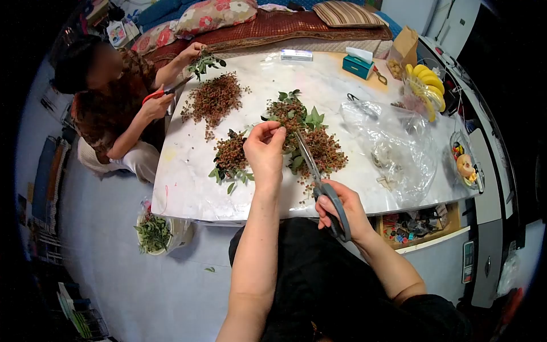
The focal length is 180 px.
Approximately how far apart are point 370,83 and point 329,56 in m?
0.23

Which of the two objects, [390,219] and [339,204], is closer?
[339,204]

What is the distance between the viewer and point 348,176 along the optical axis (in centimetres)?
46.5

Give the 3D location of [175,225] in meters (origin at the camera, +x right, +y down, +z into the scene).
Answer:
(-0.471, 0.204, 0.646)

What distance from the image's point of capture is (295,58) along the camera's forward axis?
62.8 centimetres

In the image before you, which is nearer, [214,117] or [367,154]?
[367,154]

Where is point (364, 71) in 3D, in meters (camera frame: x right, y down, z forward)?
(0.326, -0.431, 0.550)

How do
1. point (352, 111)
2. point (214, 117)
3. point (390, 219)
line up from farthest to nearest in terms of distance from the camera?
1. point (390, 219)
2. point (214, 117)
3. point (352, 111)

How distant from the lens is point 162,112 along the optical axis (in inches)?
17.01

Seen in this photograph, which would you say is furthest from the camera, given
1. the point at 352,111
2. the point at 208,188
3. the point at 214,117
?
the point at 214,117

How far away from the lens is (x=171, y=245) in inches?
23.93

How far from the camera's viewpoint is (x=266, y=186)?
0.28 m

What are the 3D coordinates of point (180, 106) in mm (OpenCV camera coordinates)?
(-409, -286, 568)

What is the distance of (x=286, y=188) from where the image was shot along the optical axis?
17.87 inches

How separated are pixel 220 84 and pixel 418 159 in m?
0.66

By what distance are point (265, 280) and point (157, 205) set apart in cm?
41.9

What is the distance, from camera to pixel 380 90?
568 millimetres

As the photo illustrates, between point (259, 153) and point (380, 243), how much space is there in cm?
26.8

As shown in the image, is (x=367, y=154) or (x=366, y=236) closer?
(x=366, y=236)

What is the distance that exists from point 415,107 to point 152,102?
88.1 cm

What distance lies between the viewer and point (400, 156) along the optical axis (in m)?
0.43

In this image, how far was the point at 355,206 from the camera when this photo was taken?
0.917ft

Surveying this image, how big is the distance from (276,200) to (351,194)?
0.13 m
